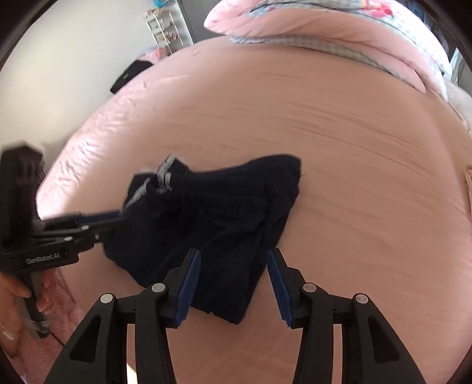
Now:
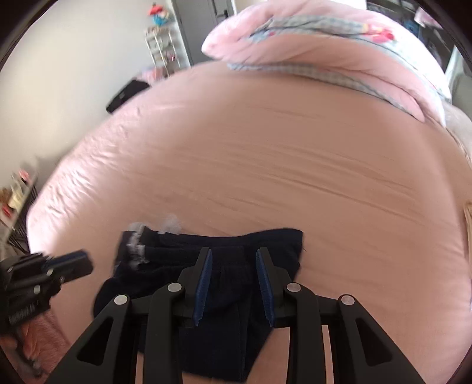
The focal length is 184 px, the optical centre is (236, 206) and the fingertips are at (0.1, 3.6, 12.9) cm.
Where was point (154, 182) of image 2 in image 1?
[162, 136]
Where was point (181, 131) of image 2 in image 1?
[187, 94]
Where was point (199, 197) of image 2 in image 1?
[204, 142]
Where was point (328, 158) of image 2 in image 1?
[327, 109]
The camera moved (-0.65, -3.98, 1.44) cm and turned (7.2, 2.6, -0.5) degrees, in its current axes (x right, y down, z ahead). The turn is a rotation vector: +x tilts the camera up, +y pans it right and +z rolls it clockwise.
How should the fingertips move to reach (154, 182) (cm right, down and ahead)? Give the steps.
Same point in image 1: (162, 136)
Lens distortion: too large to triangulate
Estimated depth ~ 22.9 cm
Right of the camera ~ -11.0 cm
Down from the camera ~ -3.2 cm
Offset = (right, down, depth) - fingertips = (-11.0, -3.2, 22.9) - (0.1, 3.6, 12.9) = (-11.1, -6.8, 10.0) cm
Is that point where the fingertips would close? no
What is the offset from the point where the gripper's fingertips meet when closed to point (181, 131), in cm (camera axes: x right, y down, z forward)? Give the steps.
Same point in image 1: (187, 94)
Lens distortion: too large to triangulate
Estimated depth ~ 30.4 cm
Right of the camera ~ -10.0 cm
Down from the camera ~ -13.7 cm
Offset = (right, down, depth) - fingertips = (-10.0, -13.7, 30.4) - (0.1, 3.6, 12.9) = (-10.1, -17.3, 17.5) cm
Is that point where the fingertips would close? no
